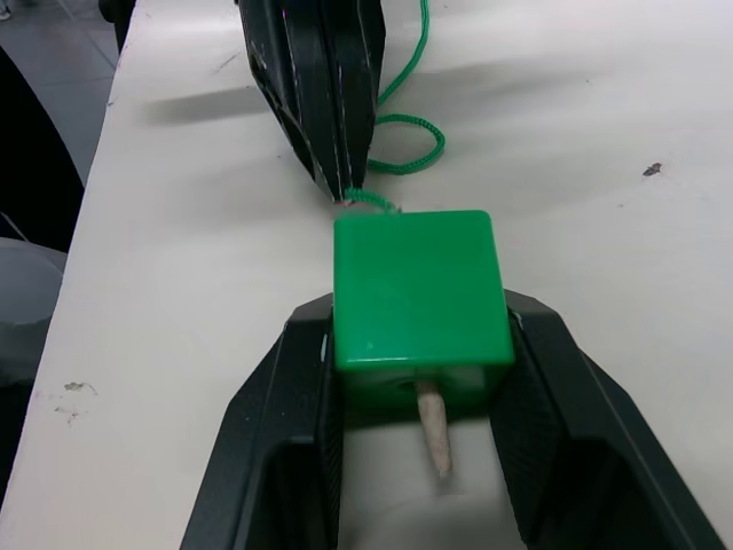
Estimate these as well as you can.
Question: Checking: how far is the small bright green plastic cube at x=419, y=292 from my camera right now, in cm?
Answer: 7.2 cm from the camera.

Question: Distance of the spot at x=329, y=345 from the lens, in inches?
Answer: Maybe 2.8 in.

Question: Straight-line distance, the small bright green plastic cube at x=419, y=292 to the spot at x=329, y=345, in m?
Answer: I'd say 0.017 m.

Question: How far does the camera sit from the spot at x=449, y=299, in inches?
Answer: It's 2.8 in away.

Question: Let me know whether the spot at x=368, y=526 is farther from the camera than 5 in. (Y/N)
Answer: N

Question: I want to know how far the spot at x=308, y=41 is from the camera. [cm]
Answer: I'd estimate 9.7 cm.

